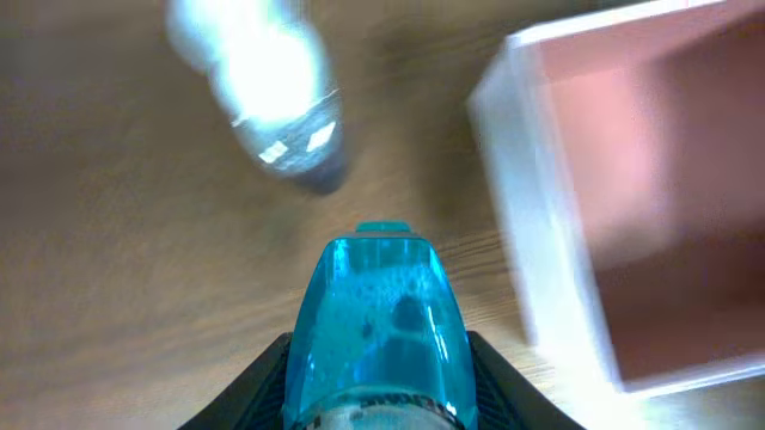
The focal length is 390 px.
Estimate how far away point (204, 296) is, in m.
0.279
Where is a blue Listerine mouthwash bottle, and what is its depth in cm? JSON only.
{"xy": [380, 362], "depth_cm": 6.9}
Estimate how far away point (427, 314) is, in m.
0.074
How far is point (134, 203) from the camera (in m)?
0.285
